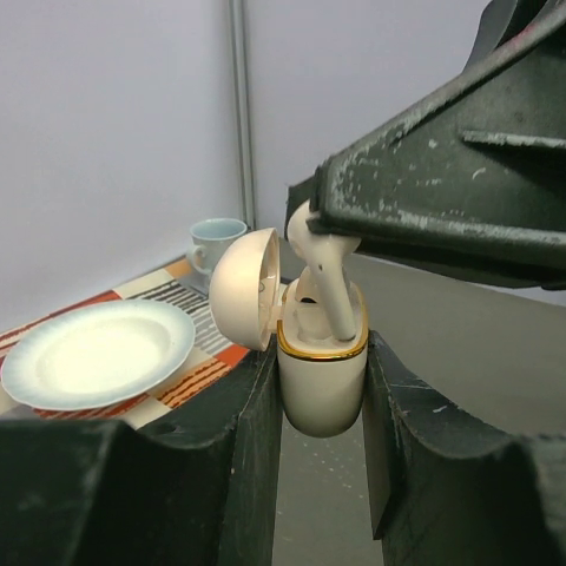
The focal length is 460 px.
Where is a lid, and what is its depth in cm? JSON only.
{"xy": [244, 288], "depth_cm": 10.3}
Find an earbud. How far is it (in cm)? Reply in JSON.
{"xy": [322, 252], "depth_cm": 9.5}
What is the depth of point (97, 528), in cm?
3.1
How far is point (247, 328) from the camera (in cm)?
10.4
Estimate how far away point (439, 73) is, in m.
0.713
